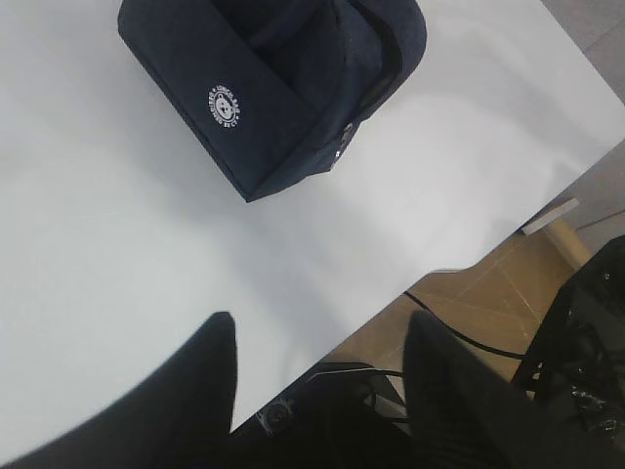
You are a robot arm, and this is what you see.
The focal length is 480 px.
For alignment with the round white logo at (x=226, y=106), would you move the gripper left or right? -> Hmm, left.
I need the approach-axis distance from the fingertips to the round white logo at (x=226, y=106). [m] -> 0.334 meters in the pointing direction.
